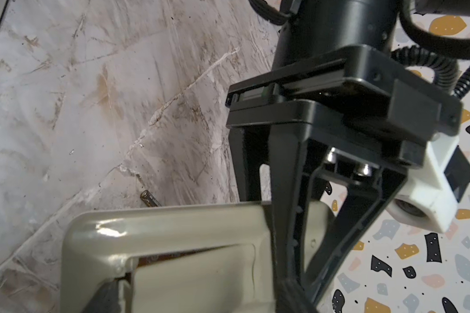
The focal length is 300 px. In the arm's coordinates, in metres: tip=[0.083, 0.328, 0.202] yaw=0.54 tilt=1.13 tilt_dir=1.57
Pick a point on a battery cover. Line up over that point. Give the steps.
Battery cover: pixel (196, 291)
Spot straight below the gripper: (147, 293)
Error right in the image ~ 0.020 m
Error up in the image ~ 0.000 m
Image right, in the arm's axes = (cos(yaw), sin(yaw)) = (cos(0.54), sin(0.54)) = (0.858, 0.514)
Image up, in the arm's axes = (-sin(yaw), cos(yaw)) = (-0.514, 0.858)
Move = error right * image right + error up * image up = 0.020 * (0.858, 0.514) + 0.000 * (-0.514, 0.858) = (0.017, 0.010) m
Target = tip + move = (0.083, 0.328) + (0.017, 0.010) = (0.100, 0.338) m
Distance to move = sqrt(0.017**2 + 0.010**2) = 0.01972 m
Lined up before the move (within 0.02 m)? 0.01972 < 0.02, so yes
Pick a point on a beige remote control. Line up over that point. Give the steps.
Beige remote control: pixel (172, 223)
Spot straight below the gripper: (147, 293)
Error right in the image ~ 0.006 m
Error up in the image ~ 0.024 m
Image right, in the arm's axes = (cos(yaw), sin(yaw)) = (cos(0.54), sin(0.54)) = (0.858, 0.514)
Image up, in the arm's axes = (-sin(yaw), cos(yaw)) = (-0.514, 0.858)
Move = error right * image right + error up * image up = 0.006 * (0.858, 0.514) + 0.024 * (-0.514, 0.858) = (-0.007, 0.024) m
Target = tip + move = (0.083, 0.328) + (-0.007, 0.024) = (0.076, 0.352) m
Distance to move = sqrt((-0.007)**2 + 0.024**2) = 0.025 m
Lined up before the move (within 0.02 m)? 0.025 >= 0.02, so no
